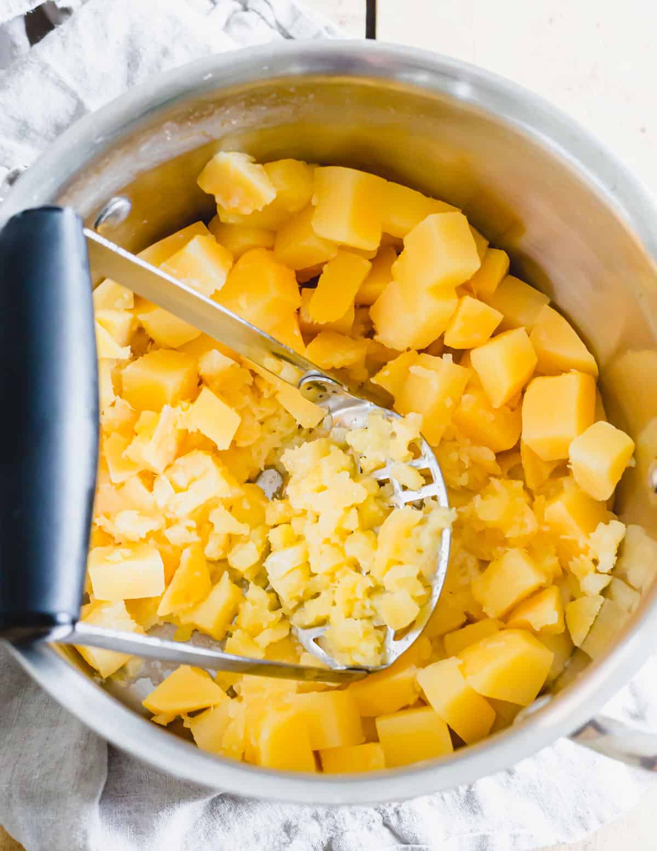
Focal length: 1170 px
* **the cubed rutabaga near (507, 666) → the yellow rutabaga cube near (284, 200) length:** 15.6 centimetres
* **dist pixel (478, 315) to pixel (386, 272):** 3.4 centimetres
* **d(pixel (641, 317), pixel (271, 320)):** 11.2 centimetres
